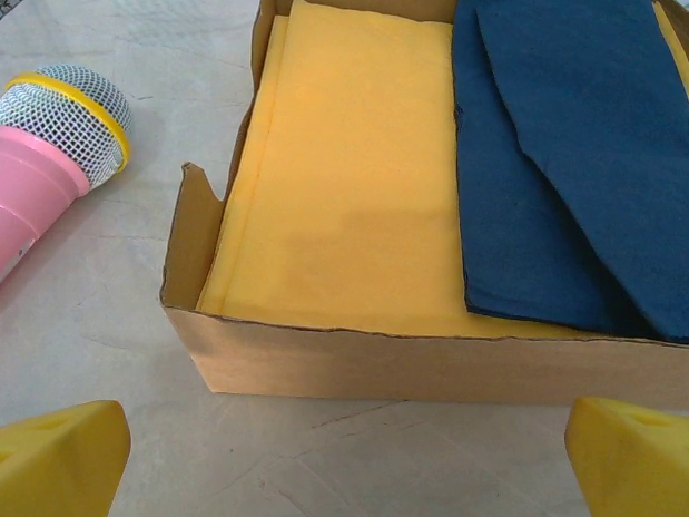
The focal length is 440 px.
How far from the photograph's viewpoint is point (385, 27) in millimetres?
233

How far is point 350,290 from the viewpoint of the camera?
14.0cm

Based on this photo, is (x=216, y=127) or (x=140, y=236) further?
(x=216, y=127)

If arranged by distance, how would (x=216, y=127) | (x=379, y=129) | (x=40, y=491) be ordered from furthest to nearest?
1. (x=216, y=127)
2. (x=379, y=129)
3. (x=40, y=491)

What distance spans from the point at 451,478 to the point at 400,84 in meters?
0.169

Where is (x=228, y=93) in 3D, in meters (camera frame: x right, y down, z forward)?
(-0.069, -0.099, 0.260)

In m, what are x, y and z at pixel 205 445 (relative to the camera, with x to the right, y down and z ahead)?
(-0.045, 0.060, 0.139)

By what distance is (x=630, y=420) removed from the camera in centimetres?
7.8

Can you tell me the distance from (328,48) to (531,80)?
0.099 metres

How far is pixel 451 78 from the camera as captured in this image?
214 mm

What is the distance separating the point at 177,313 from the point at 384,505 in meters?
0.084

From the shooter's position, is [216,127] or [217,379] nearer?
[217,379]

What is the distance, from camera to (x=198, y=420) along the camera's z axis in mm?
143

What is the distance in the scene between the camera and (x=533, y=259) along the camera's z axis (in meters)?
0.140

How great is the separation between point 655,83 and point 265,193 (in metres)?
0.182

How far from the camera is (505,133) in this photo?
0.185m

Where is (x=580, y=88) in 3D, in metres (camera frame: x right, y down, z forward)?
(0.107, -0.077, 0.197)

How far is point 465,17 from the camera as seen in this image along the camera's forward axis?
22.9 cm

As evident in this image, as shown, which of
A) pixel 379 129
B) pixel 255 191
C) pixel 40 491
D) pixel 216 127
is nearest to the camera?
pixel 40 491

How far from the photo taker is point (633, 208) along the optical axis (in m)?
0.144

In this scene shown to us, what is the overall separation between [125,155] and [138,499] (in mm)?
142

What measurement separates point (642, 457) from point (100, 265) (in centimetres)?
18.8
